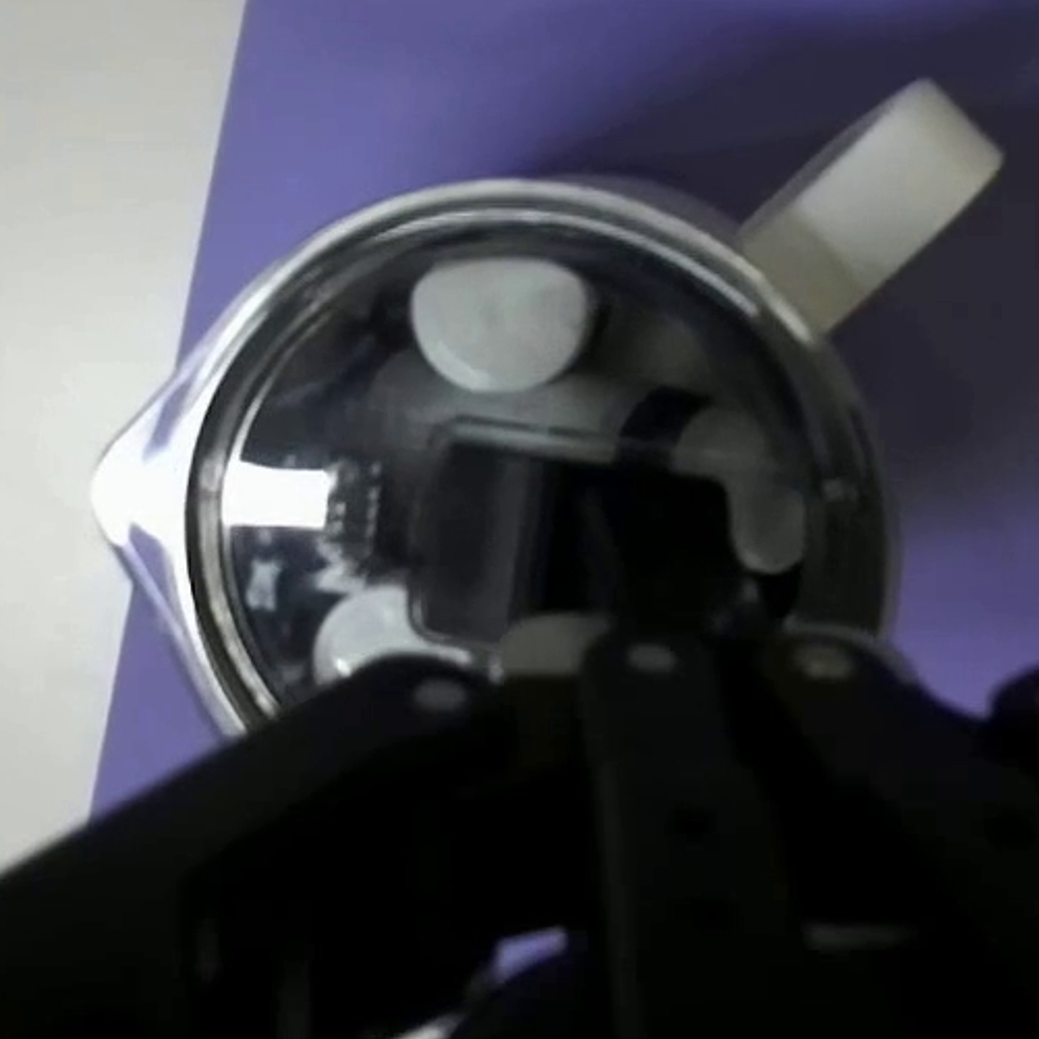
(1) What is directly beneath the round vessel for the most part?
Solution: A purple surface
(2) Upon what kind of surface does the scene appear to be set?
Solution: The scene is set on a flat surface that is partly purple and partly whitish.
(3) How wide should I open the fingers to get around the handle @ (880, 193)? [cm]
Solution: Probably around 1.7 cm.
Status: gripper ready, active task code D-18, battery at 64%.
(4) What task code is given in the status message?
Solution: The task code given is D-18.
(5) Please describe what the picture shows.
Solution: The picture shows a top-down view of a round, shiny vessel with a pointed spout and a pale handle, partly obscured by the dark parts of a gripper.
